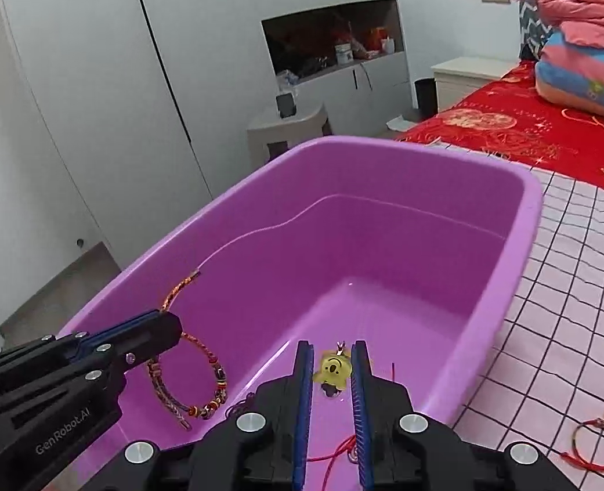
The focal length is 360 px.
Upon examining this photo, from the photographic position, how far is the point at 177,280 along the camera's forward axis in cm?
29.6

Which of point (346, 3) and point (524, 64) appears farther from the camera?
point (346, 3)

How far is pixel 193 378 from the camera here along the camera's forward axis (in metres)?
0.320

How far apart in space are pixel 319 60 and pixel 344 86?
0.221 metres

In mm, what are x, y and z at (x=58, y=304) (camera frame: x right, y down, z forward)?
(-1411, 307, 1683)

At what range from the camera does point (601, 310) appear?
30.7cm

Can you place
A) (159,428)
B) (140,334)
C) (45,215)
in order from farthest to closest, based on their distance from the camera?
(45,215) → (159,428) → (140,334)

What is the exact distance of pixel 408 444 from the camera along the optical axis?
67mm

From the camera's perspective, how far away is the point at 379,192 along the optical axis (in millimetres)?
359

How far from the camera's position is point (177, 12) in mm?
1154

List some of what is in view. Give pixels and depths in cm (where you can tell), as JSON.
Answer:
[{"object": "yellow charm", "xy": [332, 370]}, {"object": "purple plastic tub", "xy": [520, 248], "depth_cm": 17.8}, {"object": "red cord bracelet", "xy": [598, 443]}, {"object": "multicoloured braided bracelet", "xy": [189, 387]}]

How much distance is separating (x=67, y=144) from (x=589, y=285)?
152.9 centimetres

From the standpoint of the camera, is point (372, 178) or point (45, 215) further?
point (45, 215)

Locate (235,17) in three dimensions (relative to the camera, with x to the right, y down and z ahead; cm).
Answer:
(-30.8, -100.2, 131.3)

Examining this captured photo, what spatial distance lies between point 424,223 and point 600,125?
85.3 centimetres

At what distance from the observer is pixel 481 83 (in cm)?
141.8

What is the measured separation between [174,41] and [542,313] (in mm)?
1483

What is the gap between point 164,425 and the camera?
0.965 ft
